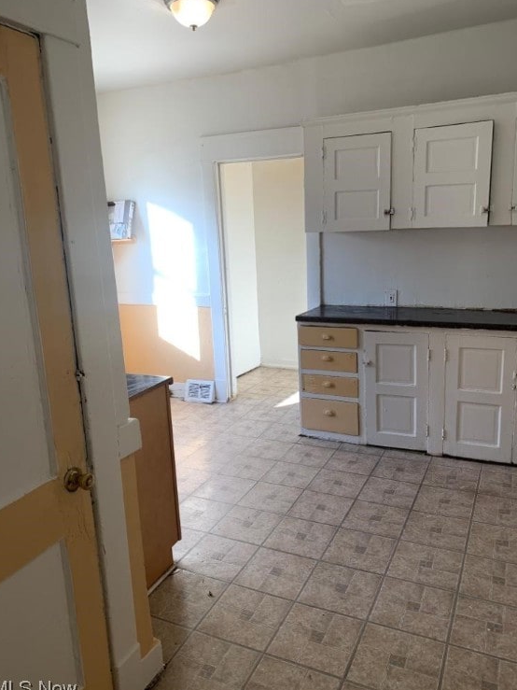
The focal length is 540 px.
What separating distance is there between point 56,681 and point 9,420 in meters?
0.71

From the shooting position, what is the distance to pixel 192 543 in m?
2.58

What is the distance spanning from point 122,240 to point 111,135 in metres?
0.90

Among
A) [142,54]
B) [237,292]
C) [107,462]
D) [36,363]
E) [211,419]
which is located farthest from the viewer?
[237,292]

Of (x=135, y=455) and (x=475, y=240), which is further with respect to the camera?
(x=475, y=240)

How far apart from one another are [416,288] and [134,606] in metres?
2.84

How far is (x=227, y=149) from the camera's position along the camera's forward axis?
4.20 meters

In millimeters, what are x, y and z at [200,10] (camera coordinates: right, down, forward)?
(-290, -1662, 2668)

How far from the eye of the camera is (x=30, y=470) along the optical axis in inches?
50.1

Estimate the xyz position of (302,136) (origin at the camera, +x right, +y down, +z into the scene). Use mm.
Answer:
(311, -1460, 3765)

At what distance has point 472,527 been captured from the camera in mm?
2612

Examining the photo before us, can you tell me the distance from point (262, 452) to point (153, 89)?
10.0 feet

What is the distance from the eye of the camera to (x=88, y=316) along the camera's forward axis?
1.41 metres

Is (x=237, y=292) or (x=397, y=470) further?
(x=237, y=292)

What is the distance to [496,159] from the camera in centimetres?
311

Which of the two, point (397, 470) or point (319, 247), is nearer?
point (397, 470)

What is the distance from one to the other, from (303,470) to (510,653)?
5.21ft

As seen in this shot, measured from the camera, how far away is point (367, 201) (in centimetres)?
344

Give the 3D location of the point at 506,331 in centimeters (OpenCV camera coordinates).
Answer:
(141, -7, 306)

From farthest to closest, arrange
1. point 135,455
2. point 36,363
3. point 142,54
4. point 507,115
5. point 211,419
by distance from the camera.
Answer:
point 211,419 > point 142,54 > point 507,115 > point 135,455 > point 36,363

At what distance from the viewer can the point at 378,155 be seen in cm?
335

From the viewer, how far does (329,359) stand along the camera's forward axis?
11.7 ft

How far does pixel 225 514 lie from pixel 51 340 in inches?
70.4
